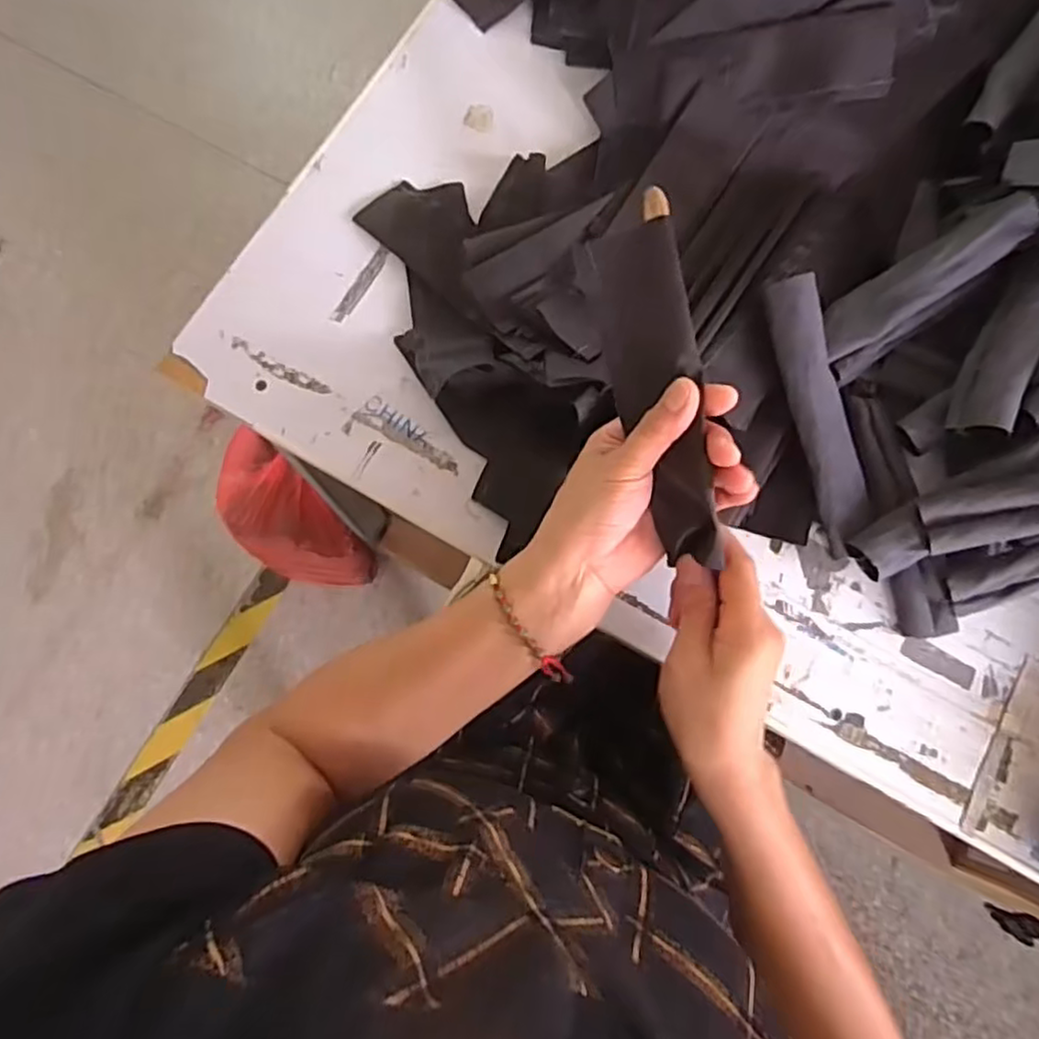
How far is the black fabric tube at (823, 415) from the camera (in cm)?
46.7
